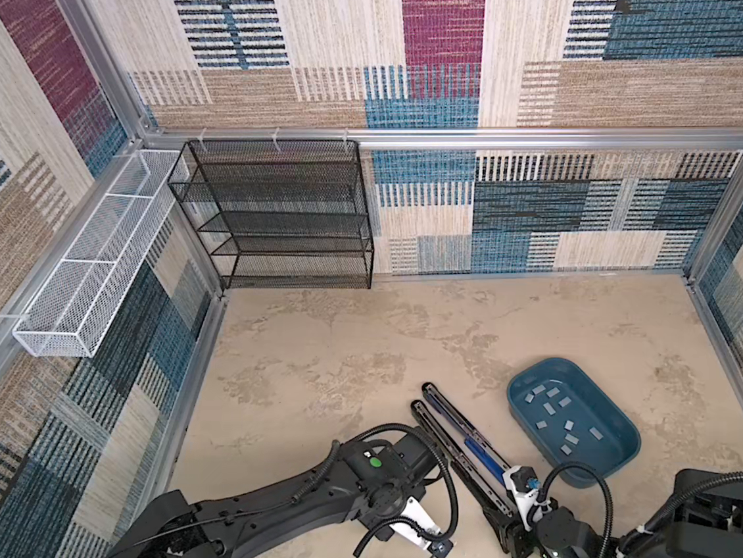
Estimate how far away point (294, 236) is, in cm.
116.7
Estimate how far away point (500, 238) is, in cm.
119.6
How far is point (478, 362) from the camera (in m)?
1.078
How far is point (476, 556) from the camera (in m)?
0.827
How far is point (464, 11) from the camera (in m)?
0.805
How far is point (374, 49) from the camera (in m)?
0.847
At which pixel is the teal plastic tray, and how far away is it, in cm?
(567, 412), 99.3 cm
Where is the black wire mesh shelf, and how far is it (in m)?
(271, 214), 1.123 m
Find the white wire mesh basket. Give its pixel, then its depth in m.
(64, 317), 0.712 m
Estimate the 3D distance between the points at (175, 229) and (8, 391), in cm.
52.2
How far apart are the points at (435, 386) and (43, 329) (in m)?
0.635
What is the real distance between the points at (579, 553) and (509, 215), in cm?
73.3
